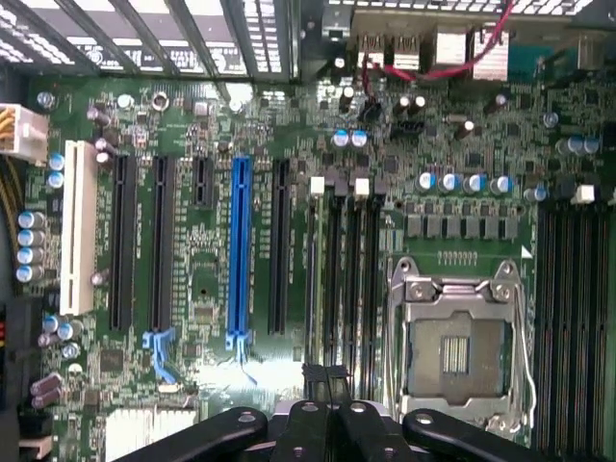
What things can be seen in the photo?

Motherboard, expansion slots, memory slots, processor socket, capacitors, red wire, black gripper

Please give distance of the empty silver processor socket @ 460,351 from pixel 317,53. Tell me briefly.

Measured in 3D, the distance from the empty silver processor socket @ 460,351 to pixel 317,53 is 175 millimetres.

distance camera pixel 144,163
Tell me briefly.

The camera sees pixel 144,163 at a depth of 200 millimetres.

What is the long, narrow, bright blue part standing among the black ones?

It is an expansion card slot on the circuit board.

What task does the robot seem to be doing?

It seems to be working on the inside of a computer, possibly handling a memory module.

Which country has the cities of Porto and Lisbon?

Portugal

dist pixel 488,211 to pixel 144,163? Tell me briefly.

Measured point to point, pixel 488,211 and pixel 144,163 are 186 millimetres apart.

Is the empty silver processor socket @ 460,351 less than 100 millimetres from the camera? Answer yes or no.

no

